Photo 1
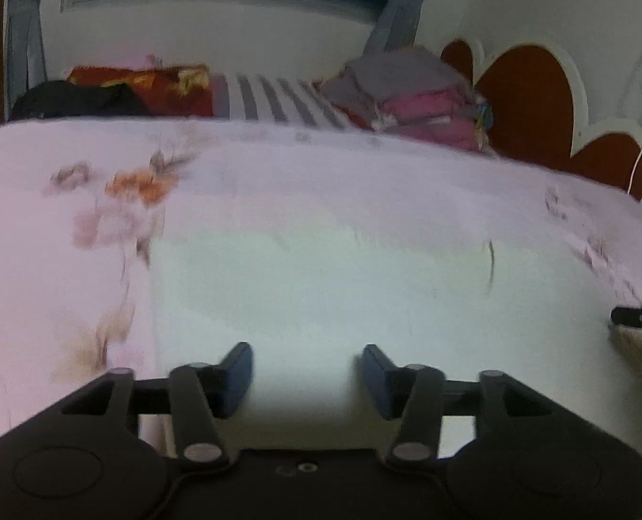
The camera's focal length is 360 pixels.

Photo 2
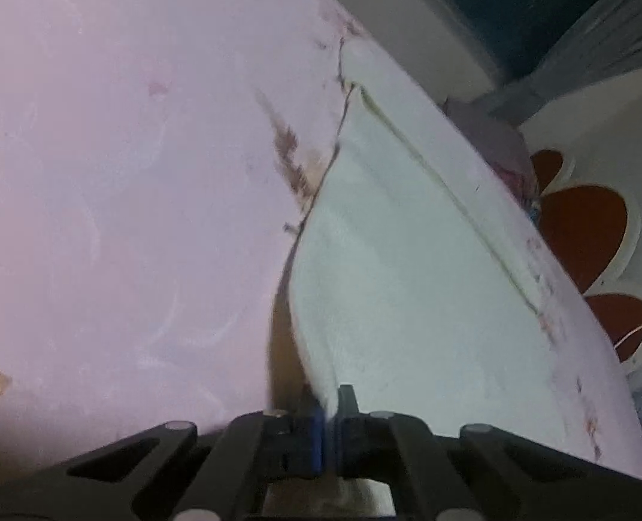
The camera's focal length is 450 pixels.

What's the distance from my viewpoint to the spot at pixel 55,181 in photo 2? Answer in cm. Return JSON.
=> {"result_cm": 12.2}
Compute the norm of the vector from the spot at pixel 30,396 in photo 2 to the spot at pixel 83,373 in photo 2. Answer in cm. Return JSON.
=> {"result_cm": 1.8}
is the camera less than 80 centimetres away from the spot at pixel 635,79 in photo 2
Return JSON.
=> {"result": false}
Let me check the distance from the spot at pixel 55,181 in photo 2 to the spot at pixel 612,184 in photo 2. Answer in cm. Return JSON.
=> {"result_cm": 210.7}
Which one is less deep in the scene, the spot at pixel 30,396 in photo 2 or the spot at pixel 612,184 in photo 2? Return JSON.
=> {"result": "spot at pixel 30,396 in photo 2"}
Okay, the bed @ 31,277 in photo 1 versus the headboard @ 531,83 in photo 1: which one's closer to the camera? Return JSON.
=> {"result": "bed"}
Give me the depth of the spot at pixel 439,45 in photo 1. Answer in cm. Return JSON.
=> {"result_cm": 165.5}
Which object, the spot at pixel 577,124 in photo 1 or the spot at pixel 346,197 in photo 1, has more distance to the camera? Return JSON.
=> {"result": "spot at pixel 577,124 in photo 1"}
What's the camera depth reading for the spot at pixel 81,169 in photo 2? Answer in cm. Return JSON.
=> {"result_cm": 13.2}
